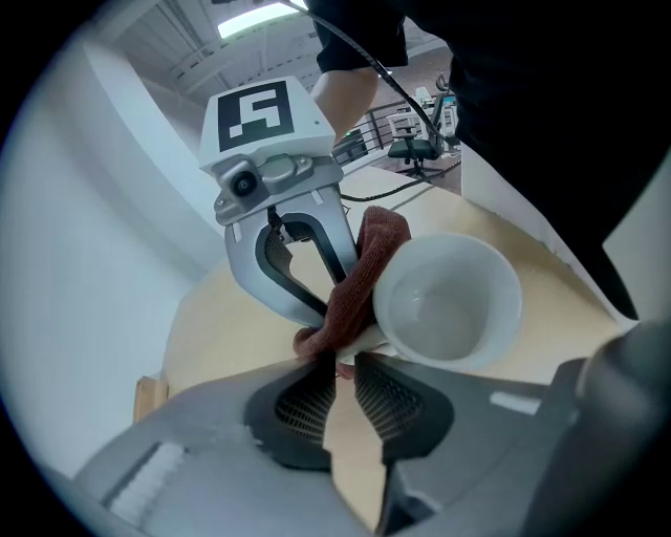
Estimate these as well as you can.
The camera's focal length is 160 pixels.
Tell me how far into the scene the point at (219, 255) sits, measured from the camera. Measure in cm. About 80.4 cm.
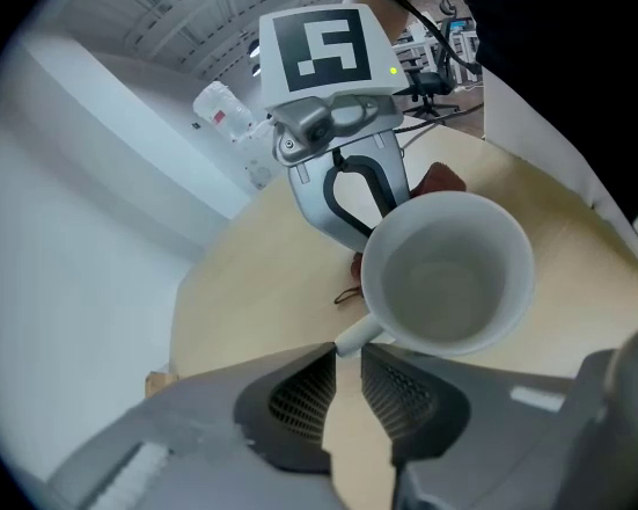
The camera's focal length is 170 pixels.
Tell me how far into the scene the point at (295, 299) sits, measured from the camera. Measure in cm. About 25.0 cm.
